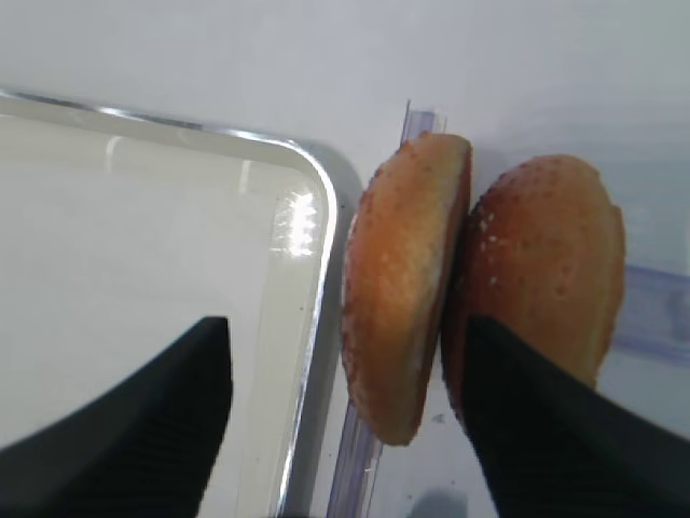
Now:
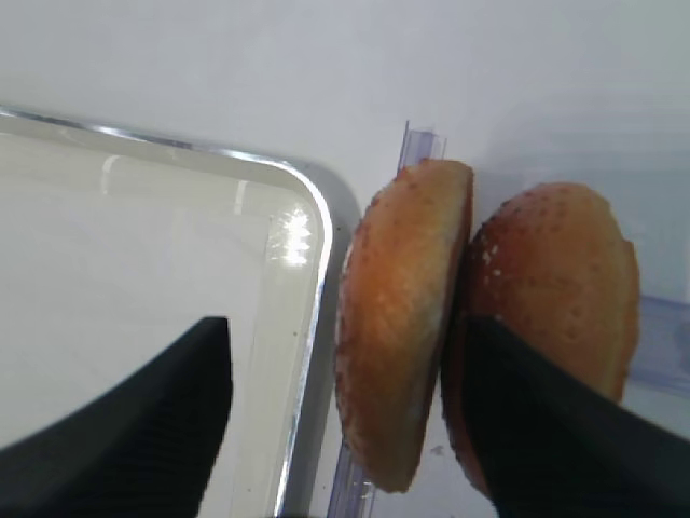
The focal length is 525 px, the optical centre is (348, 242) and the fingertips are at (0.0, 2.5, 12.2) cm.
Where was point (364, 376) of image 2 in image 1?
[369, 331]
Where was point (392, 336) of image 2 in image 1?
[394, 293]
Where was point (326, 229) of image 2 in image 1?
[330, 207]
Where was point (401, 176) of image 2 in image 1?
[403, 149]
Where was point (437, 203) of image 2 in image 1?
[436, 170]
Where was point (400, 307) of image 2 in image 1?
[401, 265]
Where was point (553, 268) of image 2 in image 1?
[545, 230]
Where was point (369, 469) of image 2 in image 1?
[373, 421]
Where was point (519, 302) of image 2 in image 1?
[513, 264]
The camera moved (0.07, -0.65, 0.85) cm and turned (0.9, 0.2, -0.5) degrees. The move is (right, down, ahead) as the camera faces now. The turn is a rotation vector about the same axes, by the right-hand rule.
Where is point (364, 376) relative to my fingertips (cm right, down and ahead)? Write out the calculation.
Same point in image 1: (369, 331)
Lens distortion: small
Without the rotation = (369, 331) rotated by (-0.9, -0.2, 0.5) degrees = (366, 340)
Shift in y = 340 − 376 = -36 px
Pixels from centre = 340 − 242 = 98 px
Depth = (focal length × move down − pixels from centre × move ahead) / shift = (525 × (-0.65) − 98 × 0.85) / (-36) = (-341.25 − 83.3) / (-36) = -424.55 / (-36) = 11.8 cm
Right of the camera = (x − centre x) × depth / focal length = (364 − 348) × 11.8 / 525 = 0.4 cm
Down from the camera = (y − centre y) × depth / focal length = (376 − 242) × 11.8 / 525 = 3.0 cm
From the fingertips = (right, down, depth) − fingertips = (0.4, 3.0, 11.8) − (0.0, 2.5, 12.2) = (0.4, 0.5, -0.4) cm
Would closing now pinch that exact spot? yes
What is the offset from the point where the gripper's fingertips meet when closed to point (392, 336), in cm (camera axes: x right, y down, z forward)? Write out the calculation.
Same point in image 1: (394, 293)
Lens distortion: small
Without the rotation = (394, 293) rotated by (-0.9, -0.2, 0.5) degrees = (392, 302)
Shift in y = 302 − 336 = -34 px
Pixels from centre = 302 − 242 = 60 px
Depth = (focal length × move down − pixels from centre × move ahead) / shift = (525 × (-0.65) − 60 × 0.85) / (-34) = (-341.25 − 51) / (-34) = -392.25 / (-34) = 11.5 cm
Right of the camera = (x − centre x) × depth / focal length = (392 − 348) × 11.5 / 525 = 1.0 cm
Down from the camera = (y − centre y) × depth / focal length = (336 − 242) × 11.5 / 525 = 2.1 cm
From the fingertips = (right, down, depth) − fingertips = (1.0, 2.1, 11.5) − (0.0, 2.5, 12.2) = (1.0, -0.4, -0.7) cm
Would closing now pinch that exact spot? yes
